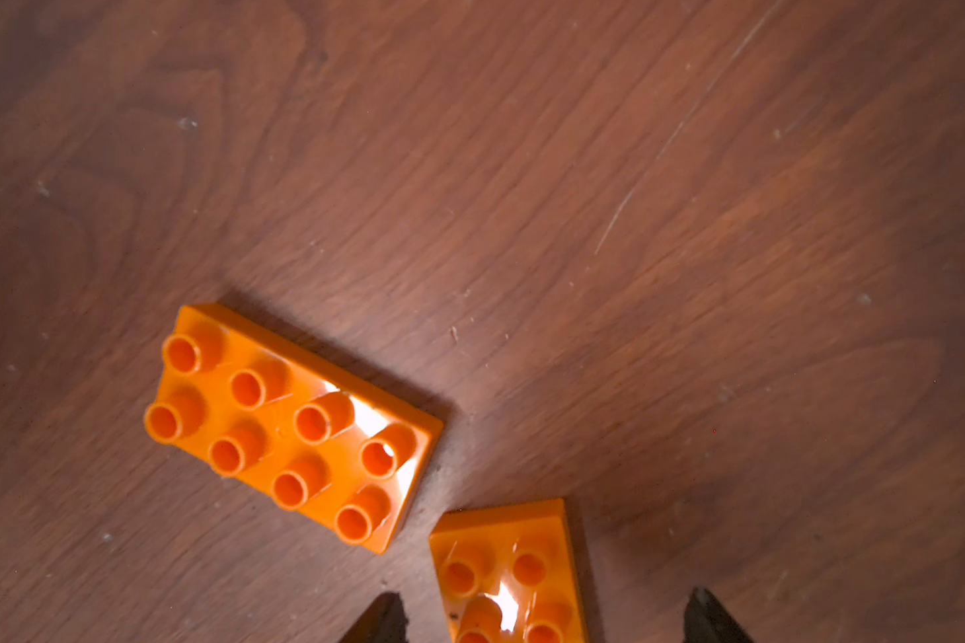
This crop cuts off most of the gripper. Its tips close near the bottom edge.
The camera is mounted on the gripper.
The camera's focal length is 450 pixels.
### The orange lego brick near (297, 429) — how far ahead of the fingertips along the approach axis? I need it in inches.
0.8 in

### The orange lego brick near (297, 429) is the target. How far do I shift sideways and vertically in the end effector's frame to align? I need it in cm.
5.7 cm to the left and 3.1 cm up

